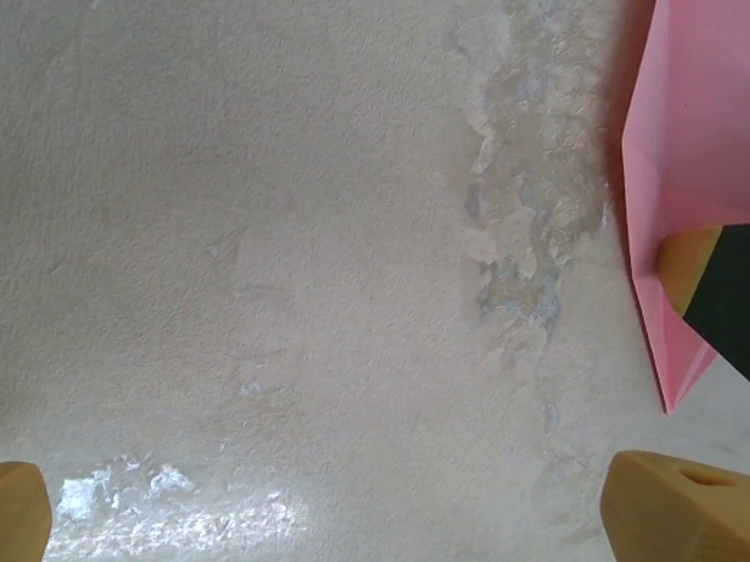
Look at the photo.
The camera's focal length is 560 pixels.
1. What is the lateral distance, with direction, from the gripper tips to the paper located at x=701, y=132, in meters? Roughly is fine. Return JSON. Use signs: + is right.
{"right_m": 0.16}
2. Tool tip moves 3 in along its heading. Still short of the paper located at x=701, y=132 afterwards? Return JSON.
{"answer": true}
